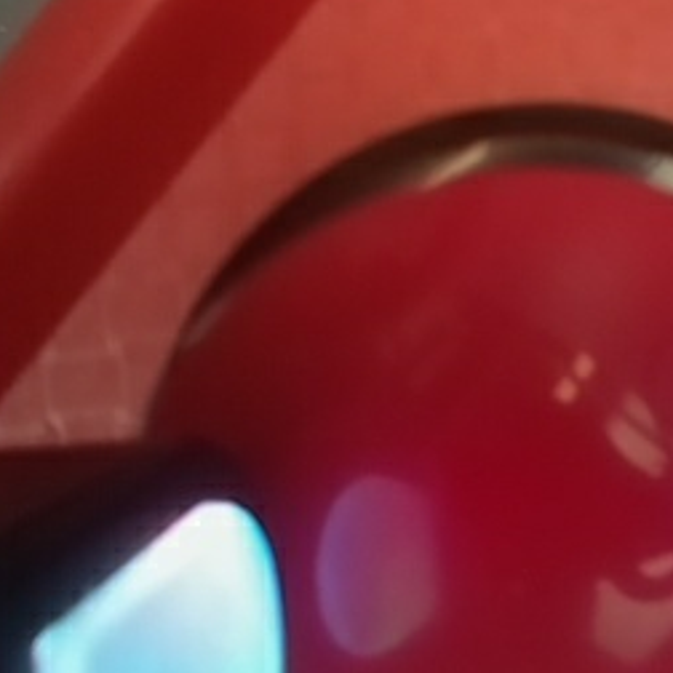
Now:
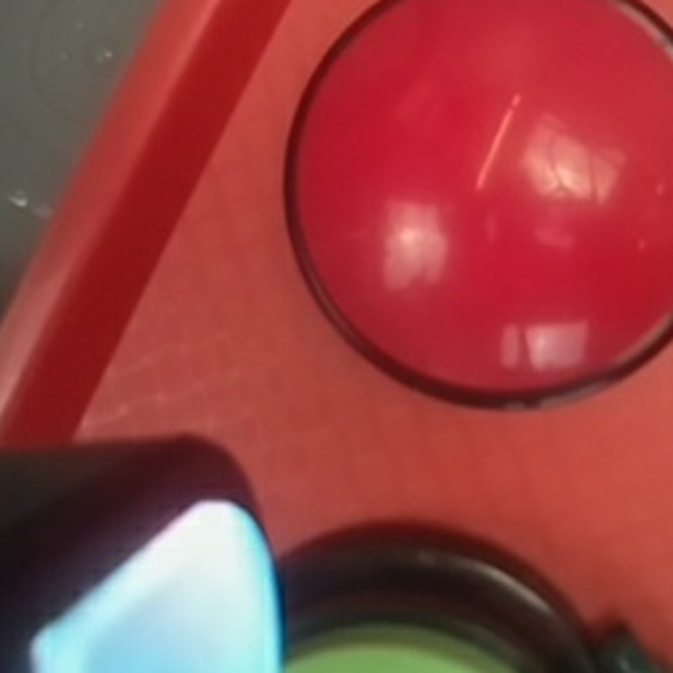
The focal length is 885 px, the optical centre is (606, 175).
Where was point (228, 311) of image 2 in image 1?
hidden
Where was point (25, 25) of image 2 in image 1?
out of view
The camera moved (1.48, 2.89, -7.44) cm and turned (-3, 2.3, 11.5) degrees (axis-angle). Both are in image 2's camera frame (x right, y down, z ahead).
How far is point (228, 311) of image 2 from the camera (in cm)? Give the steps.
Match in image 1: hidden, so can't triangulate
Estimated depth ≈ 17.3 cm
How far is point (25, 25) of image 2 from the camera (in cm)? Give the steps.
Match in image 1: out of view, so can't triangulate
Estimated depth ≈ 23.4 cm
